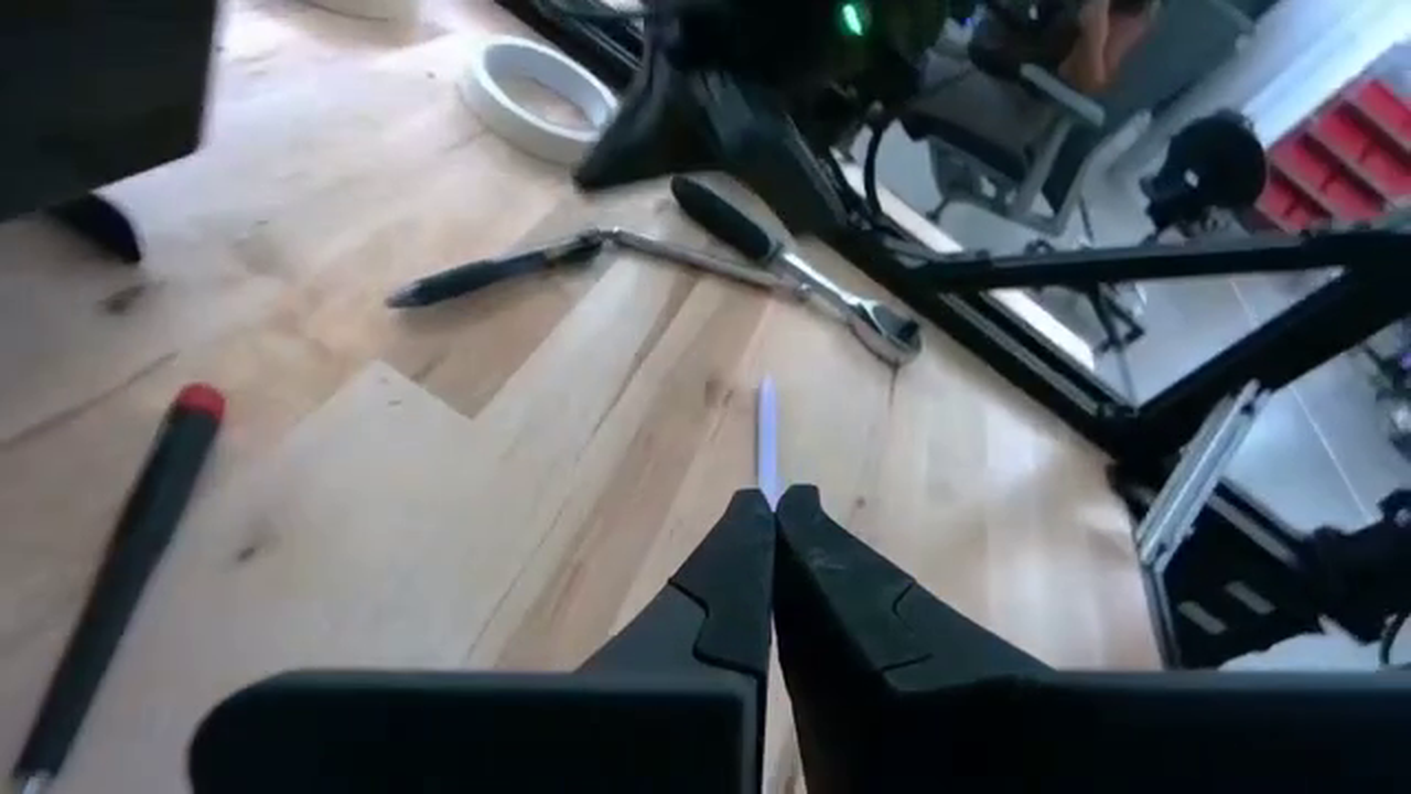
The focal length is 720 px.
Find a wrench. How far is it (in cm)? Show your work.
Position in the image: (885, 329)
Endpoints: (673, 195), (918, 353)
Apparent size = sqrt((918 - 673)^2 + (353 - 195)^2) = 292 px
Physical size: about 19.1 cm
Depth = focal length * physical size / apparent size = 720 * 19.1 / 292 = 47.1 cm
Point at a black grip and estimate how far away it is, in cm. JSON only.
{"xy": [737, 230], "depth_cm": 46.1}
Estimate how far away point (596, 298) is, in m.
0.37
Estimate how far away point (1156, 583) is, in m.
0.48
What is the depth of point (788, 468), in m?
0.36
